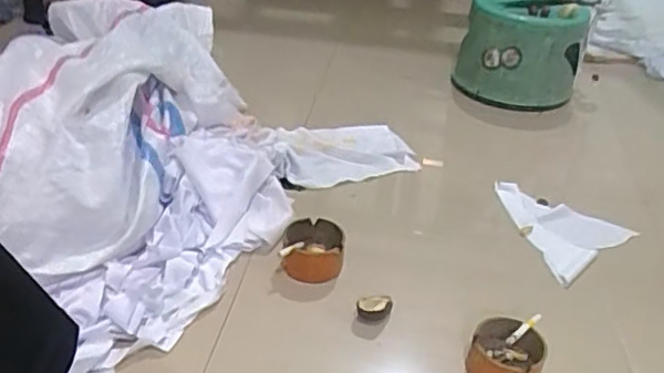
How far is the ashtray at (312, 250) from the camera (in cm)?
88.1
